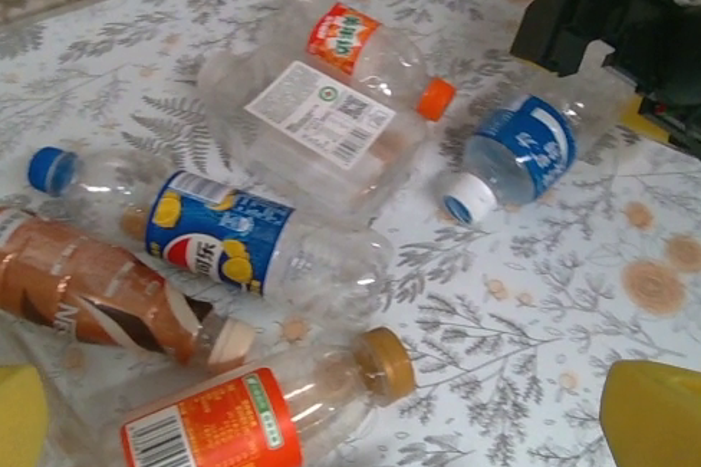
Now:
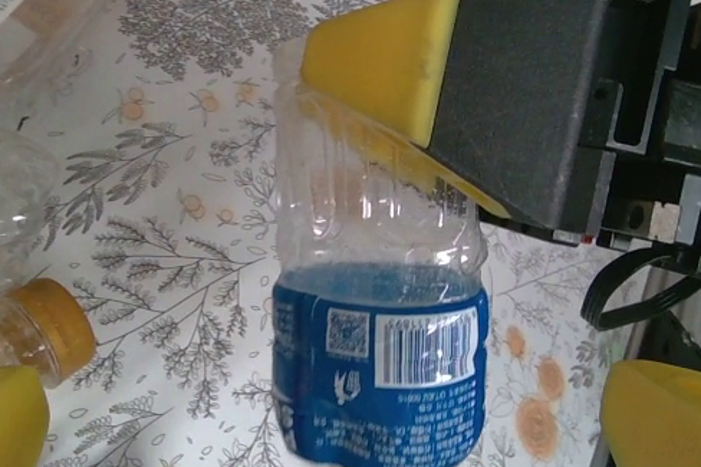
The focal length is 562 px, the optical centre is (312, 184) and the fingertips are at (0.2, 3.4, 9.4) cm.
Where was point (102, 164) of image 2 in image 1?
[425, 252]
